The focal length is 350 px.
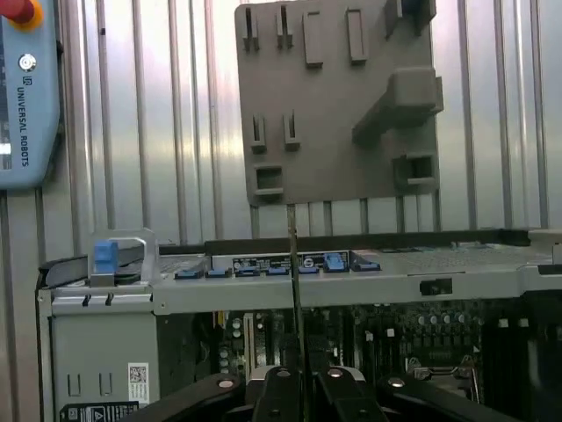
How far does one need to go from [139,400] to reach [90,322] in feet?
0.189

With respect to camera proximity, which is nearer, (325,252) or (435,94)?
(435,94)

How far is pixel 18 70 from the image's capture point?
346 millimetres

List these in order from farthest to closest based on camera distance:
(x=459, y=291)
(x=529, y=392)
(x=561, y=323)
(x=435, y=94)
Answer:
(x=529, y=392)
(x=561, y=323)
(x=435, y=94)
(x=459, y=291)

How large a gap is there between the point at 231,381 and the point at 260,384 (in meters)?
0.010

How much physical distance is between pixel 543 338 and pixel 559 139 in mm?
213

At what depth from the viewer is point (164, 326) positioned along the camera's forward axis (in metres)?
0.229

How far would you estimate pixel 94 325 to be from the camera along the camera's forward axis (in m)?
0.214

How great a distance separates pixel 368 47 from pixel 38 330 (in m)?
0.377

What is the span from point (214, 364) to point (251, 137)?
0.232m

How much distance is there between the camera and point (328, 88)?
37.0 centimetres

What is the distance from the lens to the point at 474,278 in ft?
0.688

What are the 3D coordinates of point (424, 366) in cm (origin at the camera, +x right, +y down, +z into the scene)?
(15.0, 15.5, 35.7)

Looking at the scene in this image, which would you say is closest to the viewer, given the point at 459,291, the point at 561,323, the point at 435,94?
the point at 459,291

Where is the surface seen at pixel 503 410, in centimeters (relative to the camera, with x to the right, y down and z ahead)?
(23.3, 20.1, 35.7)

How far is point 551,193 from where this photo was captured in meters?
0.376

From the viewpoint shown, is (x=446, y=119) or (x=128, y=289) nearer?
(x=128, y=289)

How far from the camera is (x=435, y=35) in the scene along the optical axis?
378 millimetres

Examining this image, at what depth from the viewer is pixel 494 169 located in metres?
0.376

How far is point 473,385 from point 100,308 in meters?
0.361

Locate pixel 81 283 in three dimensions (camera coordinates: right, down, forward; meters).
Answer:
(-0.130, 0.044, 0.227)

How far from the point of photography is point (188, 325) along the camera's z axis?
28.7 cm
